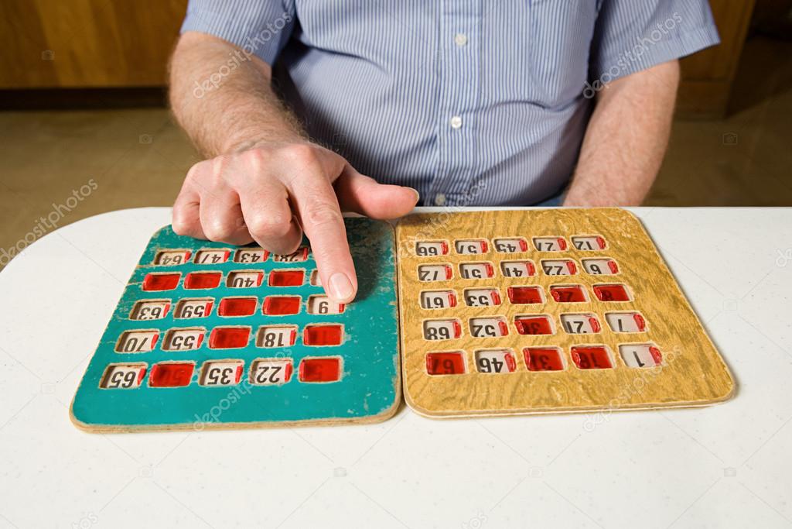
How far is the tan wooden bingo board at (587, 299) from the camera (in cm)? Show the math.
Edge pixels: (402, 384), (731, 371)
True size ≈ 25.8 cm
Size in the image = √((731 - 402)² + (384 - 371)²) = 329 px
Focal length ≈ 580 px
Distance = focal length × true size / size in the image = 580 × 25.8 / 329 = 45.5 cm
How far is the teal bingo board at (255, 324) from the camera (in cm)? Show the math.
Edge pixels: (72, 398), (400, 388)
True size ≈ 24.4 cm
Size in the image = √((400 - 72)² + (398 - 388)²) = 328 px
Distance = focal length × true size / size in the image = 580 × 24.4 / 328 = 43.1 cm
